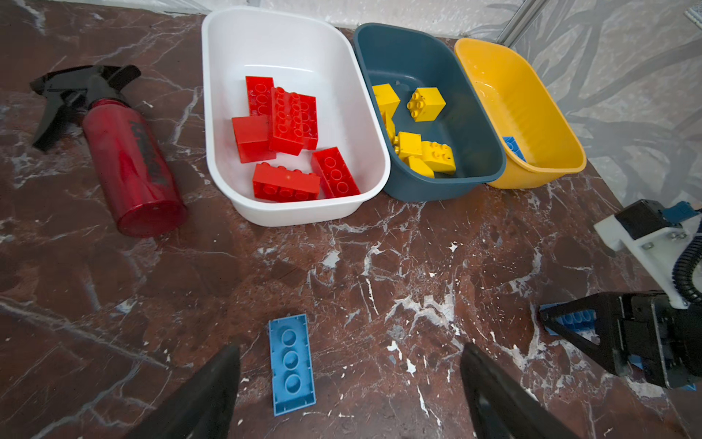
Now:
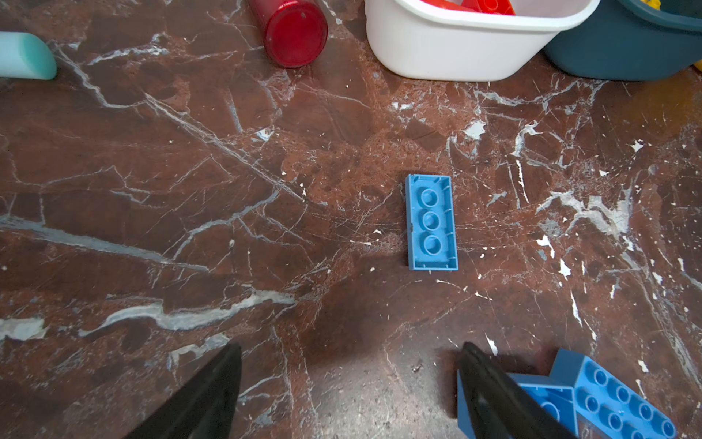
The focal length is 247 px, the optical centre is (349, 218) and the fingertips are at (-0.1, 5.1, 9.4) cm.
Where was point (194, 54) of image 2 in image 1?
[47, 235]
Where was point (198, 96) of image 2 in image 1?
[49, 280]
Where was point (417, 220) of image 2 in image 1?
[279, 361]
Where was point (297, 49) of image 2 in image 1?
[155, 227]
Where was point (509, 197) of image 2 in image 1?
[362, 313]
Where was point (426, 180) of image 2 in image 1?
[286, 321]
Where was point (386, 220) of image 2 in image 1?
[253, 365]
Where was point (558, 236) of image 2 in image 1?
[403, 338]
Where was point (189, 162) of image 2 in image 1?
[30, 358]
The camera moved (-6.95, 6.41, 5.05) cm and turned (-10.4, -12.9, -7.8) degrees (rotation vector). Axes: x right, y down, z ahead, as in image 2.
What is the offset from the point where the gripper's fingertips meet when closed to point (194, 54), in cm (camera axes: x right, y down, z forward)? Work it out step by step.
Match in image 1: (47, 235)
Lens distortion: small, but non-square pixels can throw off triangulation
Depth ≈ 19.5 cm
Right of the camera ≈ -12.3 cm
Down from the camera ≈ -12.2 cm
Offset = (right, down, depth) − fingertips = (-12.3, -12.2, 19.5) − (-0.1, 5.1, 9.4) = (-12.2, -17.3, 10.1) cm
Would closing now pinch that exact spot? no
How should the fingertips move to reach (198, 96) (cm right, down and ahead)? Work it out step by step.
Match in image 1: (49, 280)
Lens distortion: small, but non-square pixels can throw off triangulation
Depth ≈ 18.8 cm
Right of the camera ≈ -11.5 cm
Down from the camera ≈ -8.7 cm
Offset = (right, down, depth) − fingertips = (-11.5, -8.7, 18.8) − (-0.1, 5.1, 9.4) = (-11.4, -13.8, 9.4) cm
Would closing now pinch that exact spot? no
